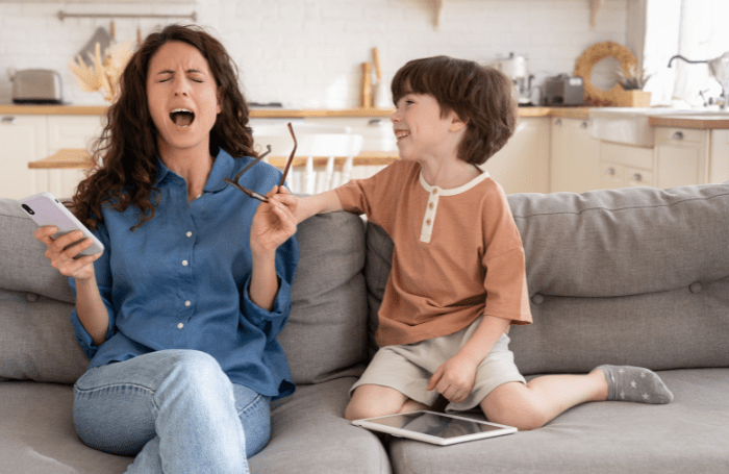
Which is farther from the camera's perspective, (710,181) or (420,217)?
(710,181)

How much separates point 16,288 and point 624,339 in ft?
4.36

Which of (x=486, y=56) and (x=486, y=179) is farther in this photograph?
(x=486, y=56)

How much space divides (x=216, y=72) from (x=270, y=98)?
3.86m

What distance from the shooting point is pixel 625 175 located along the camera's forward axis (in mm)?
3844

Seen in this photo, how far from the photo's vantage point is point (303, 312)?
1561 mm

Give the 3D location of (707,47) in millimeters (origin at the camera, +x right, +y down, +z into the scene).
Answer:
(2110, -1165, 4348)

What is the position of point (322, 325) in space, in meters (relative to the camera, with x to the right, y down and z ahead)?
(-0.09, 0.20, 1.56)

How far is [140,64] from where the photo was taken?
1.49m

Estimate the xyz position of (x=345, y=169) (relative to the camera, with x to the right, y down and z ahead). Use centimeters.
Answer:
(-7, -25, 264)

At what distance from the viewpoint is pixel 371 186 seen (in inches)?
63.4

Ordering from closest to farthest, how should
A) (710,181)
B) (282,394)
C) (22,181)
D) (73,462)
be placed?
(73,462) → (282,394) → (710,181) → (22,181)

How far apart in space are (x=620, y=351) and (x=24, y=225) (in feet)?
4.36

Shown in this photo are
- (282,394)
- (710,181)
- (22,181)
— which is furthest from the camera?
(22,181)

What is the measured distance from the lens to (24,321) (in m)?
1.51

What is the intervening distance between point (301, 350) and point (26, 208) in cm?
64

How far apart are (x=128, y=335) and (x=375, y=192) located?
0.61m

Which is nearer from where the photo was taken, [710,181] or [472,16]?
[710,181]

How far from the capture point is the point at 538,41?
211 inches

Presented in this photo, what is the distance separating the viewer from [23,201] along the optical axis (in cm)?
118

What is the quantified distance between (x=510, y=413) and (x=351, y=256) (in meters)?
0.50

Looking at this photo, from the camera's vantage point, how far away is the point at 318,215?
1599 millimetres

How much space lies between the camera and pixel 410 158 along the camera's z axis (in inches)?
59.4
